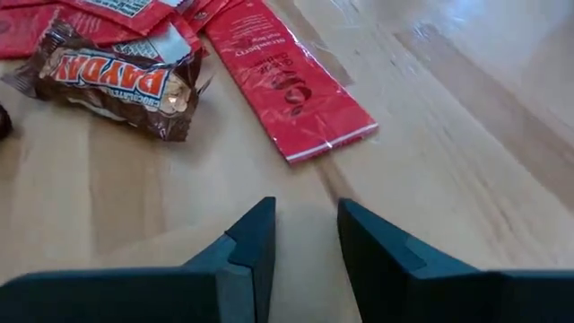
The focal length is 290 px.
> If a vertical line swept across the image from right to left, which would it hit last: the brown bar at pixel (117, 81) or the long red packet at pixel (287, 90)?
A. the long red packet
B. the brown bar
B. the brown bar
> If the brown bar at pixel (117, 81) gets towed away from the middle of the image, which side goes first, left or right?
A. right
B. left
B. left
